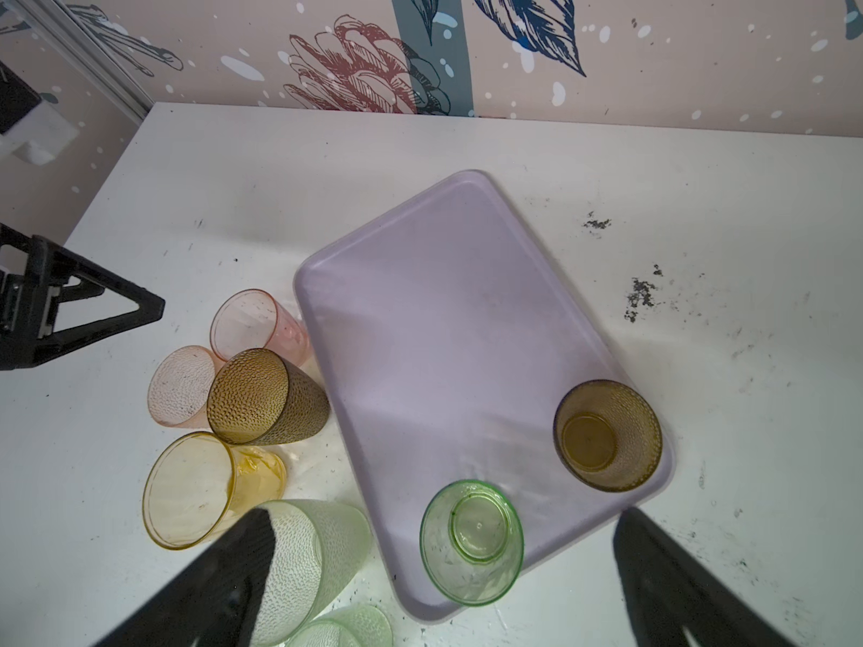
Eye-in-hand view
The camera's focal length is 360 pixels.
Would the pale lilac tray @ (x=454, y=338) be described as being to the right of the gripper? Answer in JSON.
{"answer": true}
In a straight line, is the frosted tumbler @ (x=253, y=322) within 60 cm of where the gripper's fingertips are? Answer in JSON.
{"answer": true}
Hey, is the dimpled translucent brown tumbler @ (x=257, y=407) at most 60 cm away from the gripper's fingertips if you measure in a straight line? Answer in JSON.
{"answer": true}
